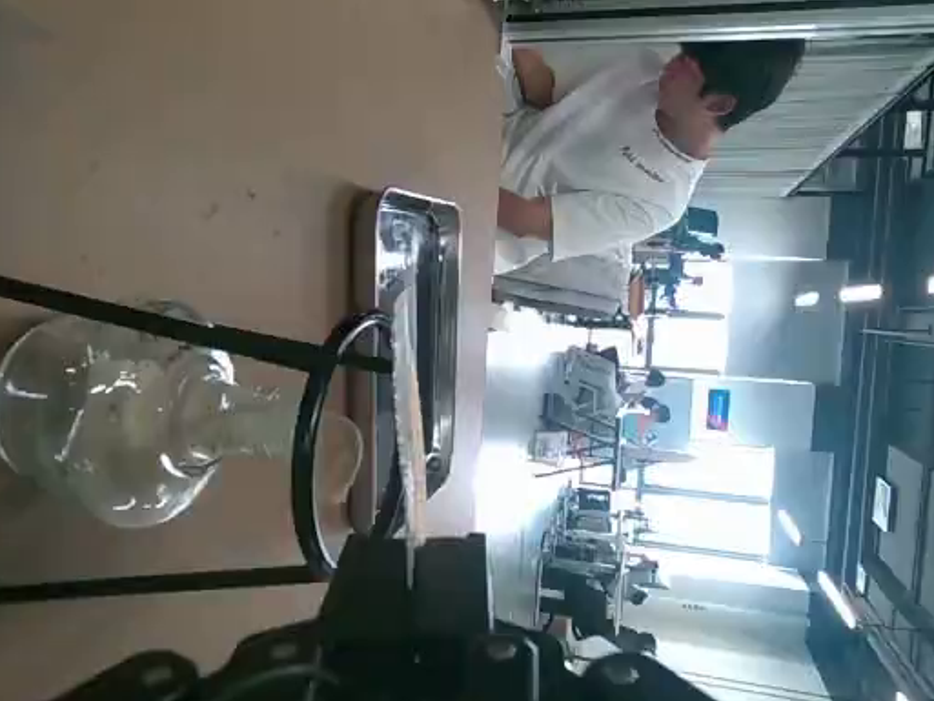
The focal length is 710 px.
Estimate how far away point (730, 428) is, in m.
5.755
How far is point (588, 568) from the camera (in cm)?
611.4
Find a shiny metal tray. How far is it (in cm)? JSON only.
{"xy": [405, 233], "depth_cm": 58.4}
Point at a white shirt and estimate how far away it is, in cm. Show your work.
Pixel: (590, 152)
Edges: (588, 76), (602, 252)
Size in pixels = sqrt((602 - 588)**2 + (252 - 76)**2) = 177 px
True size ~ 39.3 cm
Depth = focal length * true size / size in pixels = 710 * 39.3 / 177 = 157.6 cm
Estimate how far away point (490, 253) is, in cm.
88.7
